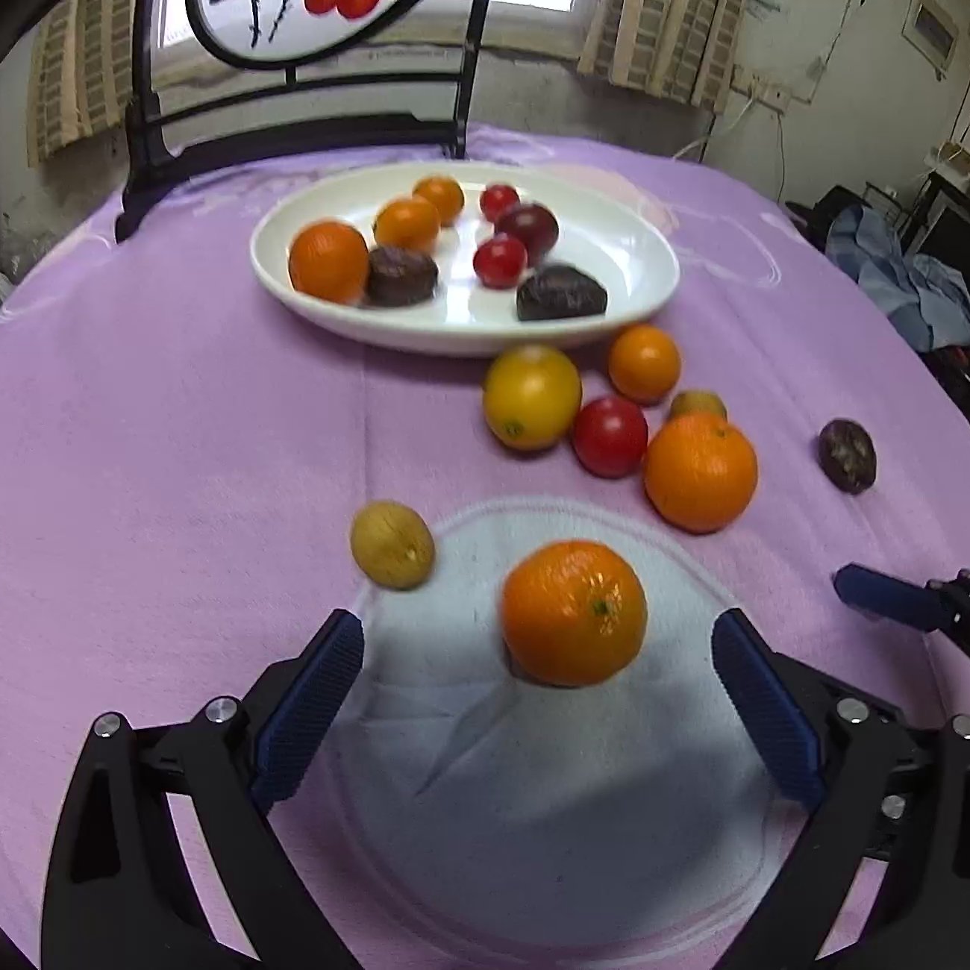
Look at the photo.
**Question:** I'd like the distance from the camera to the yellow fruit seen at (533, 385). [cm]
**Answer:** 16.0 cm

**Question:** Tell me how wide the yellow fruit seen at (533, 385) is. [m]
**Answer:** 0.036 m

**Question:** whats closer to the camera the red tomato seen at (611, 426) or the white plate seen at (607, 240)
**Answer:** The red tomato

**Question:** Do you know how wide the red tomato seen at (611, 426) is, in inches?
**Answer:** 1.2 in

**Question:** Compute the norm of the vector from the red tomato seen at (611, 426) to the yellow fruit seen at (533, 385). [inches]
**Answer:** 1.3 in

